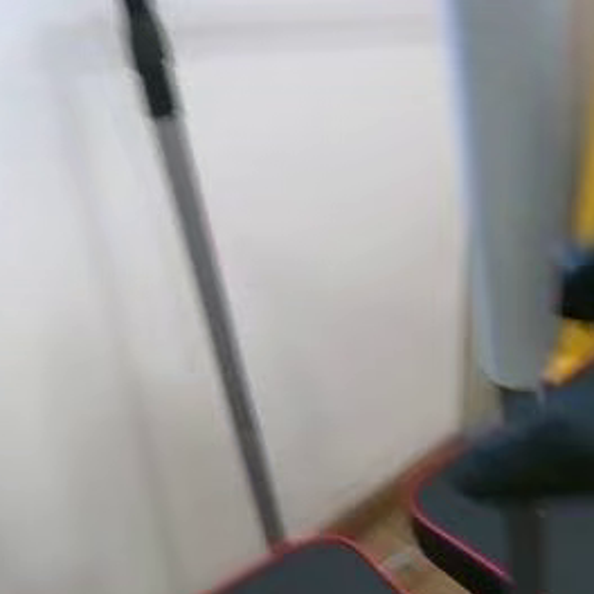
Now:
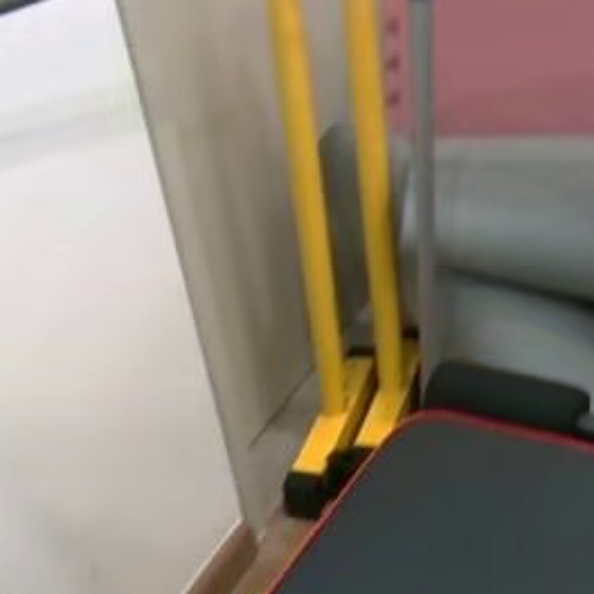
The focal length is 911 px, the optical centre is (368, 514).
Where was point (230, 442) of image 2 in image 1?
[469, 348]
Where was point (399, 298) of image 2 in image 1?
out of view
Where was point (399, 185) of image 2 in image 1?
out of view
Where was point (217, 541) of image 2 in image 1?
[433, 435]
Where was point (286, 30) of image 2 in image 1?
out of view
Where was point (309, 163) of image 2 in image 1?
out of view
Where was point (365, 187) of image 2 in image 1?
out of view
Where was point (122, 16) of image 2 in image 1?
out of view
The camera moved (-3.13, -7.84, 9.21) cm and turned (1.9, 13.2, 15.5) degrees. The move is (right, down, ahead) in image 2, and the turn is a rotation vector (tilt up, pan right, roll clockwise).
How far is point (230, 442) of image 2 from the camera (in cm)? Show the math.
Match in image 1: (469, 348)
Lens distortion: small
Without the rotation = (469, 348) rotated by (-1.9, -13.2, -15.5) degrees = (217, 385)
Disparity in y = 385 - 442 = -57 px
Pixels from centre = 385 - 514 = -129 px
Depth = (focal length * move down - pixels from centre * move ahead) / disparity = (911 * (-7.84) - (-129) * 9.21) / (-57) = (-7142.24 - (-1188.09)) / (-57) = -5954.15 / (-57) = 104.5 cm
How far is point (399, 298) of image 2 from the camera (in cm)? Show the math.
Match in image 1: out of view, so can't triangulate
Depth ~ 123.2 cm
